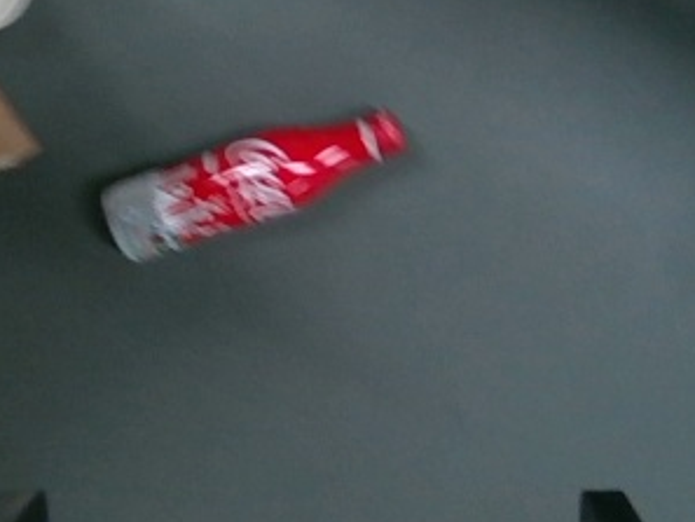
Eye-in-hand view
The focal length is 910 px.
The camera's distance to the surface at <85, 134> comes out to 0.604 m.
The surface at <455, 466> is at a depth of 0.655 m.
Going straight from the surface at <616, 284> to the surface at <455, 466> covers 0.173 m.
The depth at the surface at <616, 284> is 0.624 m.
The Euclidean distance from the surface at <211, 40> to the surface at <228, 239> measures 0.134 m.
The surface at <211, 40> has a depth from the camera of 0.589 m.
